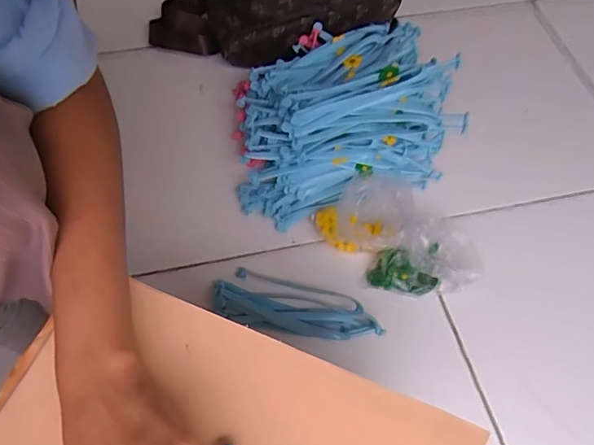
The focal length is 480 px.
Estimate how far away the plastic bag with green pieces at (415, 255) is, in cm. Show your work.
Endpoints: (367, 269), (479, 269)
Physical size ≈ 14.1 cm
Size in the image = 479 - 367 = 112 px
Depth = focal length * physical size / size in the image = 480 * 14.1 / 112 = 60.4 cm
